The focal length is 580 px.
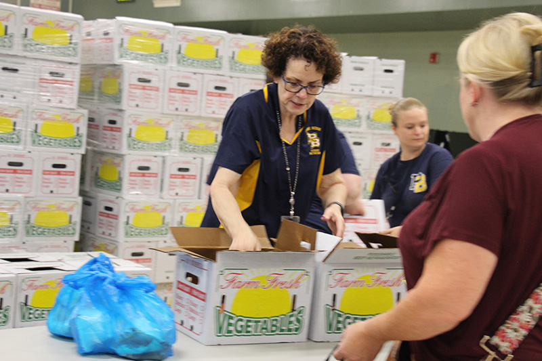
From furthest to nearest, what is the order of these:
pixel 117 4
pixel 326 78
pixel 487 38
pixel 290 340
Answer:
pixel 117 4 > pixel 326 78 > pixel 290 340 > pixel 487 38

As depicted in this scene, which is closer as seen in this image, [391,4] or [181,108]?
[181,108]

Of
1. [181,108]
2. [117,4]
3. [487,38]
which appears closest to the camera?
[487,38]

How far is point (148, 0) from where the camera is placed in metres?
10.2

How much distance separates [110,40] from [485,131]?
157 inches

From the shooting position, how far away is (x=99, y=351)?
5.05 ft

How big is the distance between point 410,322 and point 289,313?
28.3 inches

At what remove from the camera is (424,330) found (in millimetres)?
1094

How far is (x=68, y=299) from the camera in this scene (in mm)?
1666

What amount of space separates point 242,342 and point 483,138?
0.92 meters

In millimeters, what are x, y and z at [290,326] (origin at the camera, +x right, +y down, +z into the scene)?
(61, 447, 1779)

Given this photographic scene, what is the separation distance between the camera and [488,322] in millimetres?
1134

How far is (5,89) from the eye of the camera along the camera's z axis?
172 inches

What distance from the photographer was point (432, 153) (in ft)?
11.0

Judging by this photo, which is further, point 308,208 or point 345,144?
point 345,144

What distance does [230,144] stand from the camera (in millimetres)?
2066

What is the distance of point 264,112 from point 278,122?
0.07 m

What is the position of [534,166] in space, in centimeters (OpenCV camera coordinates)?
(48, -2, 105)

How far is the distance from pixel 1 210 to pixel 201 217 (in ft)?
5.03

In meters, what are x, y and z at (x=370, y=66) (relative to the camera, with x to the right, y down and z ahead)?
(0.92, -1.05, 5.38)

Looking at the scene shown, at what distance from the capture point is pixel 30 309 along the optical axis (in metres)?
2.82

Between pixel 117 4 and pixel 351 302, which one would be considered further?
pixel 117 4

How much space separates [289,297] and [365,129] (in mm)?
3844
